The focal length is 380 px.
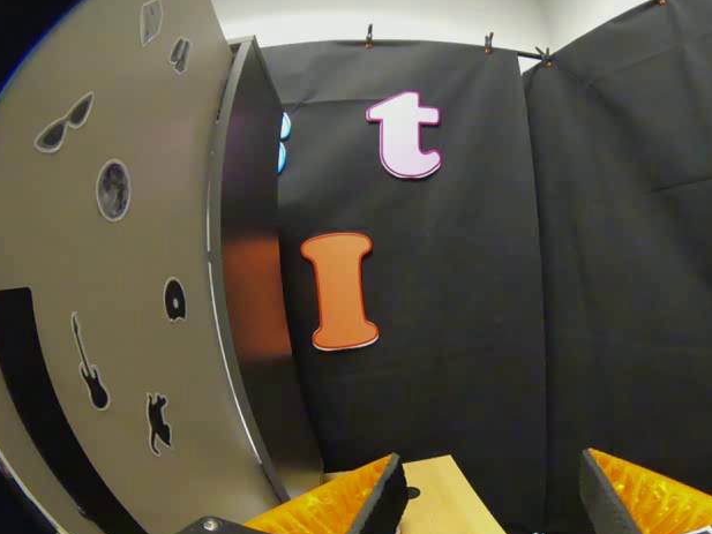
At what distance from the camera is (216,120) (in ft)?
1.413

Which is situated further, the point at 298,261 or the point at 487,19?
the point at 487,19

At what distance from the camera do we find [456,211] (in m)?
0.985

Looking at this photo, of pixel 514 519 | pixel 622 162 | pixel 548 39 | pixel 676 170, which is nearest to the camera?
pixel 676 170

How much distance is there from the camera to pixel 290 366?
2.265ft

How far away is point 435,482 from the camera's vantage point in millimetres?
755

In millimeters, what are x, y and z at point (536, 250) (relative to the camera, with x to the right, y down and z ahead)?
(510, -58, 968)

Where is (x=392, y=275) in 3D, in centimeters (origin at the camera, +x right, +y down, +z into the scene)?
(9.6, 2.4, 96.9)

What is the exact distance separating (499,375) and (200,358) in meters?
0.849

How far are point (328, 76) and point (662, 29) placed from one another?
0.920 m

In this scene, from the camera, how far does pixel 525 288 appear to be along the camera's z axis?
962 mm

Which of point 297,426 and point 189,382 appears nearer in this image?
point 189,382

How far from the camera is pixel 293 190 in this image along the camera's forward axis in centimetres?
96.2

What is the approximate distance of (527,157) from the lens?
0.991 meters

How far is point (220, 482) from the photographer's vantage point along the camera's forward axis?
326mm

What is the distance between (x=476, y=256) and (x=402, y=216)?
0.782ft

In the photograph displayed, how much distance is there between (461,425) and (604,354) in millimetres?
470

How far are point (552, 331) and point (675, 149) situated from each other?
675 mm

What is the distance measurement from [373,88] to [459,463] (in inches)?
50.98

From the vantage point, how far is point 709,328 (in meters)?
0.439

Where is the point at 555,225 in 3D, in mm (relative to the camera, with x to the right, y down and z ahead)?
(559, -144, 939)

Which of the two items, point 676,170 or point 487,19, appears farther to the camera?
point 487,19

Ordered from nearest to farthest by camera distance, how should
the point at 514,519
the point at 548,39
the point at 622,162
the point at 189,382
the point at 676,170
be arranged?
the point at 189,382 → the point at 676,170 → the point at 622,162 → the point at 514,519 → the point at 548,39
